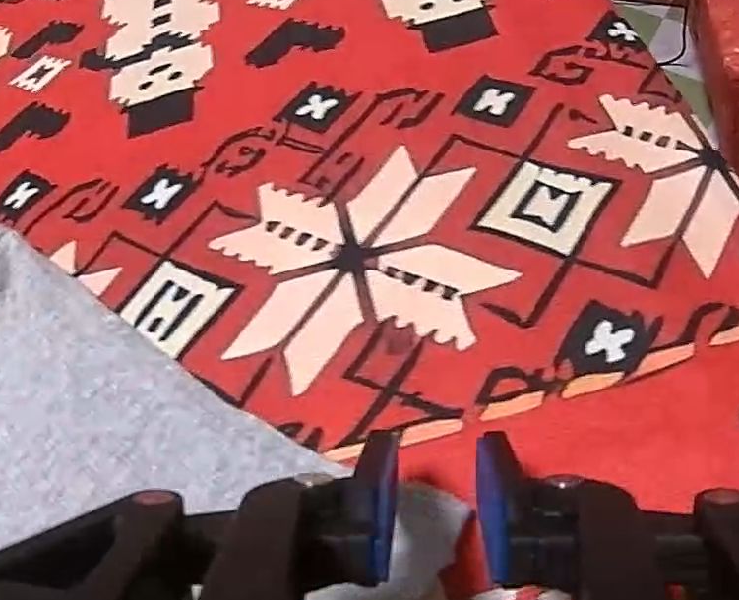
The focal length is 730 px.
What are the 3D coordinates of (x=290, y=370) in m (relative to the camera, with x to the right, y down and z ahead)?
(-0.023, 0.021, 0.213)

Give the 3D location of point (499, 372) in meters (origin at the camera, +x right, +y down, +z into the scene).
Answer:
(0.036, 0.020, 0.202)

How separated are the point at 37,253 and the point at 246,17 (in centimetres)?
14.4

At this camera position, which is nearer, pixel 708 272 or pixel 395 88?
pixel 708 272

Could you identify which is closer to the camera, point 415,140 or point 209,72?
point 415,140

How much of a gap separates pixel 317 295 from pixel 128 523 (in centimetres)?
14.9

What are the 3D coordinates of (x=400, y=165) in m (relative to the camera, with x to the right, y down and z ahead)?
(0.010, -0.046, 0.248)

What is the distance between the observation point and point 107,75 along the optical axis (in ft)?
1.01

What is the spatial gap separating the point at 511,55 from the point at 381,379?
14.1 centimetres

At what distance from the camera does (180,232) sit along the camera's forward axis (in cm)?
24.9

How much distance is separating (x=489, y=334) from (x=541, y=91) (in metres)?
0.10

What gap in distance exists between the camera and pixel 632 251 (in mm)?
213

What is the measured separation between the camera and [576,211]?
0.738 ft

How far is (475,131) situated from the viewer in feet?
0.82

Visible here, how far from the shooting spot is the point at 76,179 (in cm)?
27.5

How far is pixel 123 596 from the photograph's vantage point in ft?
0.22

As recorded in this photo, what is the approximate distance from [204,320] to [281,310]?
26mm

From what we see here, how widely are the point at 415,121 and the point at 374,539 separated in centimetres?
19.3

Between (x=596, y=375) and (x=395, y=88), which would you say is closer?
(x=596, y=375)

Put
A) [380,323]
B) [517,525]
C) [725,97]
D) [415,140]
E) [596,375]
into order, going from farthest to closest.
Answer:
[725,97], [415,140], [380,323], [596,375], [517,525]

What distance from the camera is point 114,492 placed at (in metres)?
0.20

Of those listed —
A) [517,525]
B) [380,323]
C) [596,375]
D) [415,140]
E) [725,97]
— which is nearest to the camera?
[517,525]

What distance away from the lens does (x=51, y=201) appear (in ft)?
0.89
